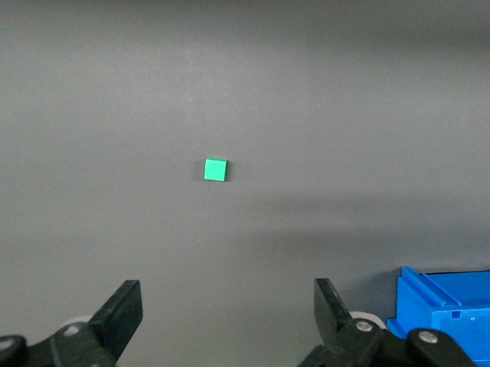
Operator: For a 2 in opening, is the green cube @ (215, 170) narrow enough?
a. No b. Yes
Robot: b. Yes
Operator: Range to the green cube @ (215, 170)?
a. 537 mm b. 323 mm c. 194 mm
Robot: a. 537 mm
